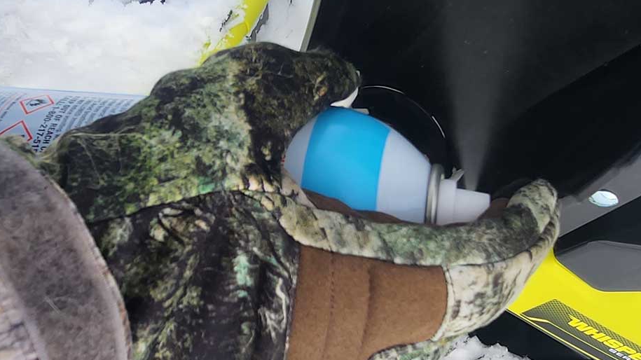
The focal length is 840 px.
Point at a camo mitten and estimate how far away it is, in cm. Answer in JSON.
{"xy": [269, 250], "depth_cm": 33.7}
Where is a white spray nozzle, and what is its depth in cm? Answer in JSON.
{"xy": [459, 204], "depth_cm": 41.2}
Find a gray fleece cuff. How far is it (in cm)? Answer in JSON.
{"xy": [54, 296], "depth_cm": 27.5}
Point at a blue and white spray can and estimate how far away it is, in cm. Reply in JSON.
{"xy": [312, 154], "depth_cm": 39.5}
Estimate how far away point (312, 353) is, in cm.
35.6
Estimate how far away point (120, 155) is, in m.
0.325
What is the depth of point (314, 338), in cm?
35.3
